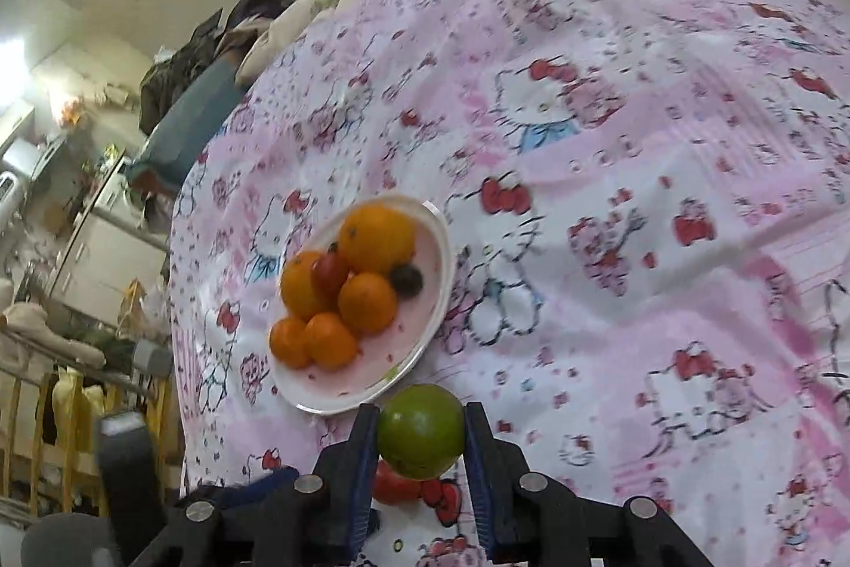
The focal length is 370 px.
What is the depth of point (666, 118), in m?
0.19
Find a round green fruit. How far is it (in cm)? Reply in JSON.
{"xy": [420, 437], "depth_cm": 10.7}
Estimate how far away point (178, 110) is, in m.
0.50
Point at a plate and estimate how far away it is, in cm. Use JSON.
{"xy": [393, 351], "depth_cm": 27.8}
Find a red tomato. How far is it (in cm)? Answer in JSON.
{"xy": [393, 489], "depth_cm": 21.1}
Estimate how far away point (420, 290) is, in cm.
28.4
